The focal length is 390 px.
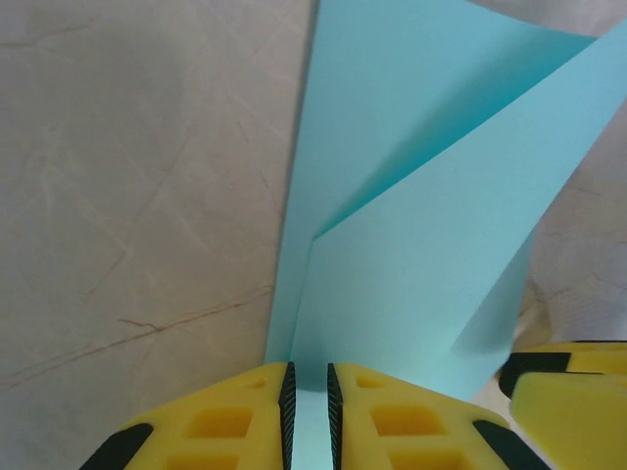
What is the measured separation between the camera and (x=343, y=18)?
7.6cm

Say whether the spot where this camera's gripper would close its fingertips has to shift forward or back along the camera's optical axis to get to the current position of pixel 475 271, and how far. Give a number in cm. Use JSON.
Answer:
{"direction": "forward", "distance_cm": 2.7}

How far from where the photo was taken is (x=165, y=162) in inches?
2.73

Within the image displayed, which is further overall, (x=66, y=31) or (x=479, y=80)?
(x=479, y=80)

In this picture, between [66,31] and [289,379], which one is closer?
[66,31]

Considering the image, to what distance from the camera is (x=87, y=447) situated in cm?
7.9

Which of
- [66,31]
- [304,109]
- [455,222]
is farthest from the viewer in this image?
[455,222]

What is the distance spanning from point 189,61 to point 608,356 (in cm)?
16.0

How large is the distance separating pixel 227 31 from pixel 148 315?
0.056m

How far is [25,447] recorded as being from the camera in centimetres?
7.3

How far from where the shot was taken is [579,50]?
112 mm

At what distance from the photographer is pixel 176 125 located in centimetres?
6.8

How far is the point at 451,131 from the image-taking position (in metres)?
0.098

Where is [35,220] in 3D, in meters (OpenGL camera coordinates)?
(-0.045, 0.003, -0.063)

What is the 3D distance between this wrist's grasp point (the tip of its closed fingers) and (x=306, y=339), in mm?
10

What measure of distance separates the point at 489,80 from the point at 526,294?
0.081 m

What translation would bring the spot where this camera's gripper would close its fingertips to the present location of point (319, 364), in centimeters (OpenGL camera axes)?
(0.2, 0.1, -0.8)

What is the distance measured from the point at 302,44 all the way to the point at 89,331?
0.068 meters

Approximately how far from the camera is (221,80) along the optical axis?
7.0cm

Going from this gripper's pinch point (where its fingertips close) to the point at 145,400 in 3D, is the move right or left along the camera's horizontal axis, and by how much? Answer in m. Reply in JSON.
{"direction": "left", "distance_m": 0.036}

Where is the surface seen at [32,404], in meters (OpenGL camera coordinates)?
(-0.052, -0.032, -0.071)

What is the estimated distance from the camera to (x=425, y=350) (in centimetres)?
12.0

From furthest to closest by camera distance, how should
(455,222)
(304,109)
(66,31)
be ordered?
(455,222)
(304,109)
(66,31)

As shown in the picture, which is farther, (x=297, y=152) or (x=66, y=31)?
(x=297, y=152)

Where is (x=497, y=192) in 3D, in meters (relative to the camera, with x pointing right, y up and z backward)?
(0.056, 0.013, -0.114)

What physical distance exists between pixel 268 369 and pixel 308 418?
3.1 centimetres

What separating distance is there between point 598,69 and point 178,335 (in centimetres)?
14.2
